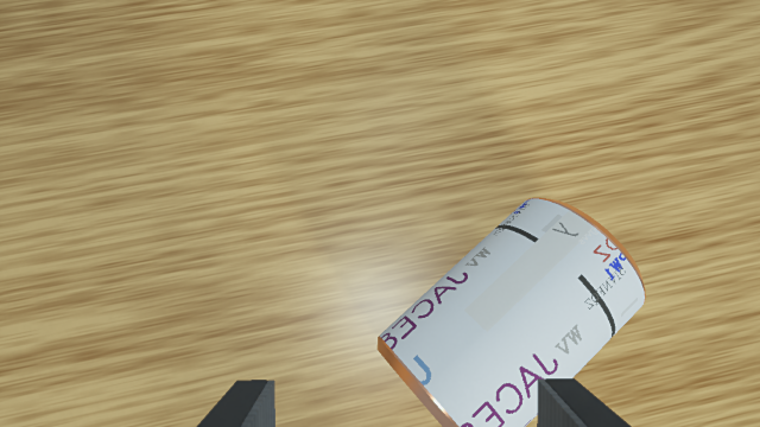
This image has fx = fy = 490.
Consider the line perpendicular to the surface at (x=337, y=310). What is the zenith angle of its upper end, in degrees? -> 0
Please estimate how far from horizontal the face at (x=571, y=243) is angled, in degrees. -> 21
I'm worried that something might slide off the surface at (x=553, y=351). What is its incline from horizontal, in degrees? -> 21
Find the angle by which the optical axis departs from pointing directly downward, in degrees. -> 11
